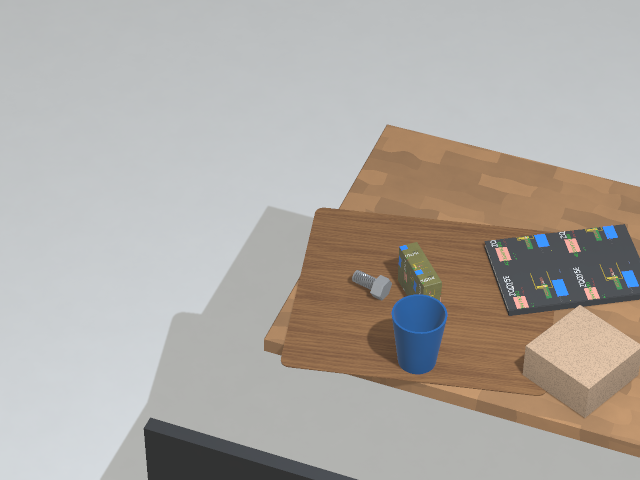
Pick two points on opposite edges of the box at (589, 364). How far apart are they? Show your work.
Real span ≈ 13.5 cm
Endpoints: (543, 333), (622, 387)
Span in the image = √((622 − 543)² + (387 − 333)²) = 96 px
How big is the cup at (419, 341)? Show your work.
Real span ≈ 11.3 cm
Endpoints: (419, 294), (419, 373)
Span in the image = 373 − 294 = 79 px
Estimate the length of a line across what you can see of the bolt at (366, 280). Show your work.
Real span ≈ 6.1 cm
Endpoints: (353, 274), (389, 291)
Span in the image = √((389 − 353)² + (291 − 274)²) = 40 px
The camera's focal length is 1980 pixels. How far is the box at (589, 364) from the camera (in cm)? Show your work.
Depth = focal length × real span ÷ span in the image = 1980 × 13.5 ÷ 96 = 278.4 cm
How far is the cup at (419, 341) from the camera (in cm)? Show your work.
Depth = focal length × real span ÷ span in the image = 1980 × 11.3 ÷ 79 = 283.2 cm
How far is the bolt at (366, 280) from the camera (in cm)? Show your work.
Depth = focal length × real span ÷ span in the image = 1980 × 6.1 ÷ 40 = 301.9 cm
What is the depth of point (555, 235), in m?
3.022
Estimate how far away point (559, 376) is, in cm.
275.9
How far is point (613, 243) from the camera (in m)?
3.010
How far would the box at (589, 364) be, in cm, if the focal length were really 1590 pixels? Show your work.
Depth = focal length × real span ÷ span in the image = 1590 × 13.5 ÷ 96 = 223.6 cm
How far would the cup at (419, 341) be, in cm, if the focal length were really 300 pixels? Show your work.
Depth = focal length × real span ÷ span in the image = 300 × 11.3 ÷ 79 = 42.9 cm
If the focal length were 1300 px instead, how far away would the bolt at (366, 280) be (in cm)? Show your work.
Depth = focal length × real span ÷ span in the image = 1300 × 6.1 ÷ 40 = 198.2 cm
